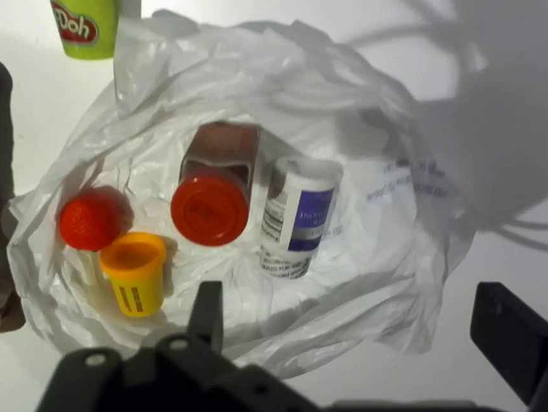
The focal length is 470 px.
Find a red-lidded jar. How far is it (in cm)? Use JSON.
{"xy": [212, 196], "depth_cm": 25.5}
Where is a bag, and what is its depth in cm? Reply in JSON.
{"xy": [263, 74], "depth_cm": 27.1}
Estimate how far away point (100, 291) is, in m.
0.39
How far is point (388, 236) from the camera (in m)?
0.36
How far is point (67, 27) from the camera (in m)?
0.28
